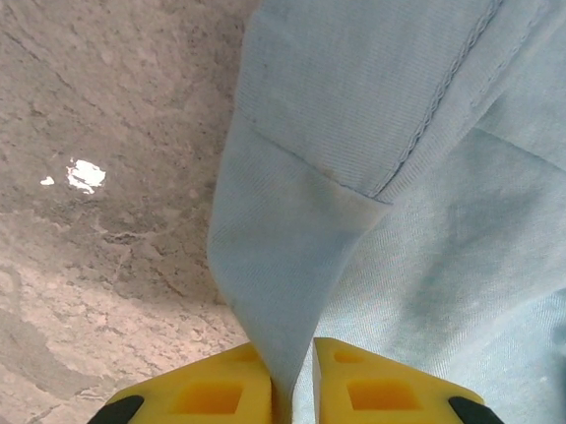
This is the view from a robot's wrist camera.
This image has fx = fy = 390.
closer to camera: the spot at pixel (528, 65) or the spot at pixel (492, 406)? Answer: spot at pixel (528, 65)
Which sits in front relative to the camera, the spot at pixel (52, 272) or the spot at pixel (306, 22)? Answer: spot at pixel (306, 22)
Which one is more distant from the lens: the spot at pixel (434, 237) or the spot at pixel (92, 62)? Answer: spot at pixel (434, 237)
